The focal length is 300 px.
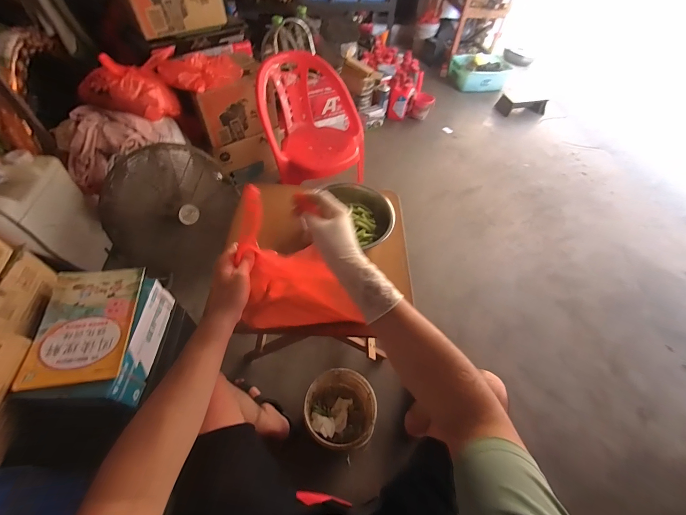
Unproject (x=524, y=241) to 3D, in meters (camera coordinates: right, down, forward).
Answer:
(0.946, -0.082, 1.552)

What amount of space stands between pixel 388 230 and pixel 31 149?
51.73 inches

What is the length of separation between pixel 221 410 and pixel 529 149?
2406 millimetres

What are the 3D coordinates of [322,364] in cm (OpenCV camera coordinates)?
(-7.7, 40.0, 111.8)

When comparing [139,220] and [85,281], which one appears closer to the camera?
[85,281]

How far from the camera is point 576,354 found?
119.2 cm

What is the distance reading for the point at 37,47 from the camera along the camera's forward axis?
1092 mm

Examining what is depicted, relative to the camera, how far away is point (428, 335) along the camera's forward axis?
14.66 inches

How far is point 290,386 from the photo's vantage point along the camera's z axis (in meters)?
1.080

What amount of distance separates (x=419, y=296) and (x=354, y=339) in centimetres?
59.4

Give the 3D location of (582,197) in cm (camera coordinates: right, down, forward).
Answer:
(146.8, -36.8, 182.3)

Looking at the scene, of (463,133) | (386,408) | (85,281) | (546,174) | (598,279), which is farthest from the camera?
(463,133)

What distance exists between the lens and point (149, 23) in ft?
3.794

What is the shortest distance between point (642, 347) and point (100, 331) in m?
1.885

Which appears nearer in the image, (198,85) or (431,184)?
(198,85)

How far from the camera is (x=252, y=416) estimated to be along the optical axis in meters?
0.714

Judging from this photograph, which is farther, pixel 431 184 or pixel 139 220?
pixel 431 184

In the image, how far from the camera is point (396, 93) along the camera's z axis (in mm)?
2101

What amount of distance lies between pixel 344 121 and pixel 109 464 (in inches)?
69.53

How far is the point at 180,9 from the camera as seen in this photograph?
1.206 meters

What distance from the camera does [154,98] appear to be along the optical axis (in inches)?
44.51

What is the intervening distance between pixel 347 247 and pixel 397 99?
6.828 feet

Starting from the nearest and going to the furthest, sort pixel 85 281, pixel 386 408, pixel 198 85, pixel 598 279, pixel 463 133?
1. pixel 85 281
2. pixel 386 408
3. pixel 198 85
4. pixel 598 279
5. pixel 463 133
